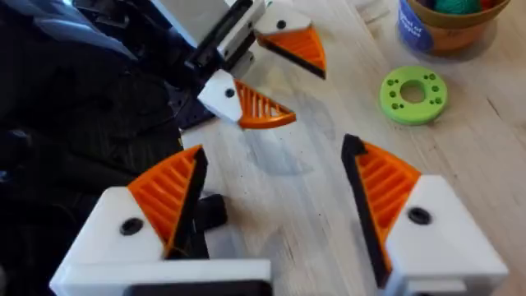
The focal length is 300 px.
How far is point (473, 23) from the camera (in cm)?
38.4
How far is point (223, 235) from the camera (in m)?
0.44
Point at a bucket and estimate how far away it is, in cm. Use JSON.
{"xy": [437, 33], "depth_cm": 41.2}
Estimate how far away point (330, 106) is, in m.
0.48
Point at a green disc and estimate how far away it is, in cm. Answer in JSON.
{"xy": [409, 113], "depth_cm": 42.8}
